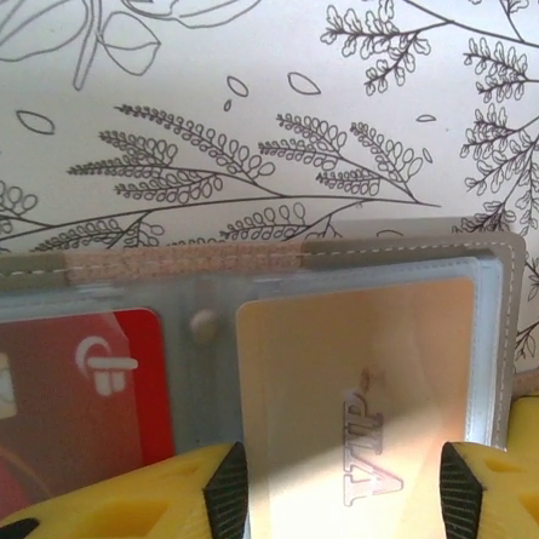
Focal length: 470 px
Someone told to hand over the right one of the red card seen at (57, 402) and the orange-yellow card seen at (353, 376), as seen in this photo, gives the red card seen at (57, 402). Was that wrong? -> yes
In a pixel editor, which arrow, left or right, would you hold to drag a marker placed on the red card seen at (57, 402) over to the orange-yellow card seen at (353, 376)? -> right
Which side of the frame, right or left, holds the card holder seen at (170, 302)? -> left
